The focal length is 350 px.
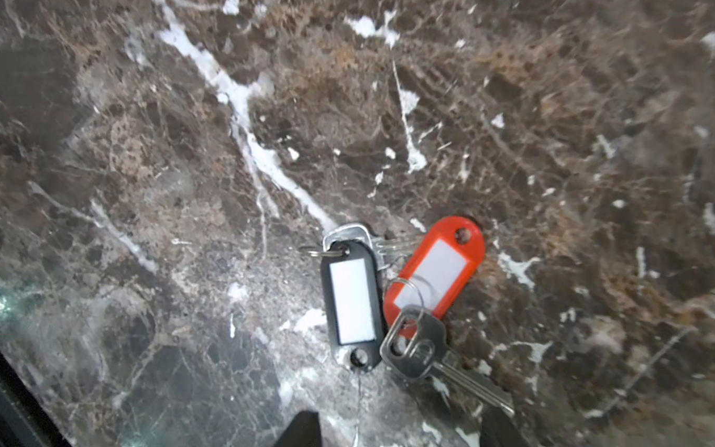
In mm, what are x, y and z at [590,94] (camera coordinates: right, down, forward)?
(87, -45, 122)

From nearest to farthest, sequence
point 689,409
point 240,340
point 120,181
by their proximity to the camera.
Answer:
point 689,409 < point 240,340 < point 120,181

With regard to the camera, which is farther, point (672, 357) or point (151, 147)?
point (151, 147)

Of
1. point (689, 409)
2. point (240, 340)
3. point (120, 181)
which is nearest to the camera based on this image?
point (689, 409)

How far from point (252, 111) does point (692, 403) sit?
0.197m

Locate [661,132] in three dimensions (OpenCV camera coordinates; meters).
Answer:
(0.109, -0.031, 0.114)

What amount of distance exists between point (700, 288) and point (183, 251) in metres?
0.203

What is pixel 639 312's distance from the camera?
112 millimetres

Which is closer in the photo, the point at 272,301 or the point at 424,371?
the point at 424,371

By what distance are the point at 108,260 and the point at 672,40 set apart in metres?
0.248

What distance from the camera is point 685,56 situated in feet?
0.373

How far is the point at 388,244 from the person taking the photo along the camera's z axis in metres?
0.139

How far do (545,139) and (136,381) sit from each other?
197 millimetres

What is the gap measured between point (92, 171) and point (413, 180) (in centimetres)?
15.3

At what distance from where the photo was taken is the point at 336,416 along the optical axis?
141 mm

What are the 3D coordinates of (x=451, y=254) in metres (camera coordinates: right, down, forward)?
(0.036, 0.011, 0.129)

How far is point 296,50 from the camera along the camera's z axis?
157 mm

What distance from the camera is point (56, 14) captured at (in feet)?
0.642

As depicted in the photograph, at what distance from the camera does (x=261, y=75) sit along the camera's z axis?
161 millimetres

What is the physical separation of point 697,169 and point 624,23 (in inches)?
2.22

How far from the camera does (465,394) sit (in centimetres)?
12.7

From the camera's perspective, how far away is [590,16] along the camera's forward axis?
12.4 centimetres

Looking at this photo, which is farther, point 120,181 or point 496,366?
point 120,181
